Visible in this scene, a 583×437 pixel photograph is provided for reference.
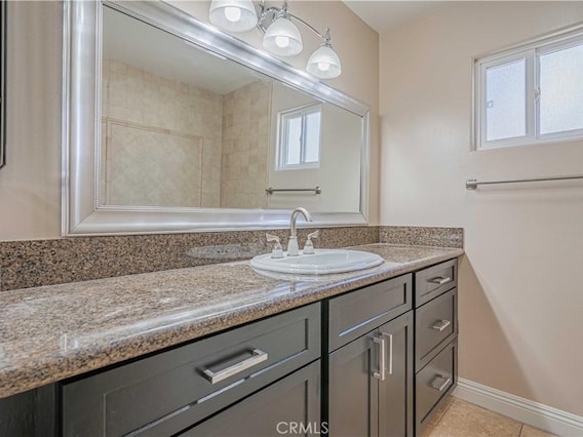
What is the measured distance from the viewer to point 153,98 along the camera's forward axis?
116 centimetres

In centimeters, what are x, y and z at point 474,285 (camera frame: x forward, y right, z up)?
(184, 109, -40)

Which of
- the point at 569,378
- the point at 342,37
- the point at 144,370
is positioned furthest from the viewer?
the point at 342,37

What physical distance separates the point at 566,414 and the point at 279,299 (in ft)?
5.75

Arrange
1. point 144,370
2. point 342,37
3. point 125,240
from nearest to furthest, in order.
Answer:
point 144,370, point 125,240, point 342,37

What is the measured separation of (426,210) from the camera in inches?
80.1

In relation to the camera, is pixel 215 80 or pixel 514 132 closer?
pixel 215 80

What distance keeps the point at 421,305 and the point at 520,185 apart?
888mm

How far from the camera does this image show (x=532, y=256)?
5.37ft

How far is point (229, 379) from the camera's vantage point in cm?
70

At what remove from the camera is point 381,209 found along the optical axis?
2.26 meters

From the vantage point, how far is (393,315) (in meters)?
1.24

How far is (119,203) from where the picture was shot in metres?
1.06

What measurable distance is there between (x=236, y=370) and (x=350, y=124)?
174 centimetres

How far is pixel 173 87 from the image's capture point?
1.22 meters

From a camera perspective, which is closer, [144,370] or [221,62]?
[144,370]

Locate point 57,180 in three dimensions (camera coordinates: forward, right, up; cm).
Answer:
(93, -66, 11)

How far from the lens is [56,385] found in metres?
0.51

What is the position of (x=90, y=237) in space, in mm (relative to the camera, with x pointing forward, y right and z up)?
(989, -606, -58)

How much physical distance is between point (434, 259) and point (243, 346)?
1148 mm

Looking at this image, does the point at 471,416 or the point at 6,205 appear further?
the point at 471,416

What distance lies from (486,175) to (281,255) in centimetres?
131

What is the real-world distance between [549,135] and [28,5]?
7.27ft
